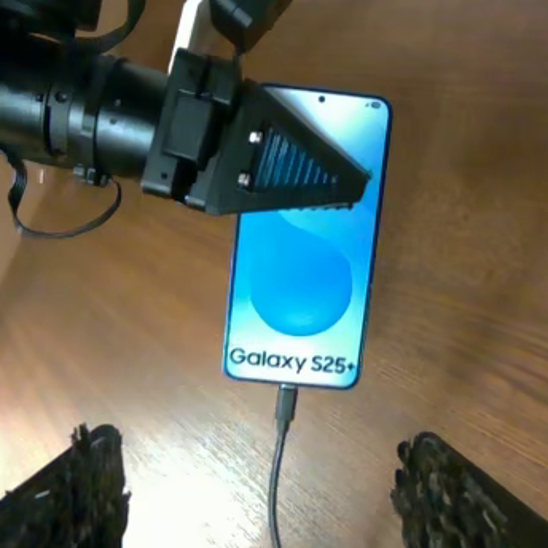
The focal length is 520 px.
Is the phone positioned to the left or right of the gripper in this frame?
Right
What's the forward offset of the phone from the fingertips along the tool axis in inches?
7.2 in
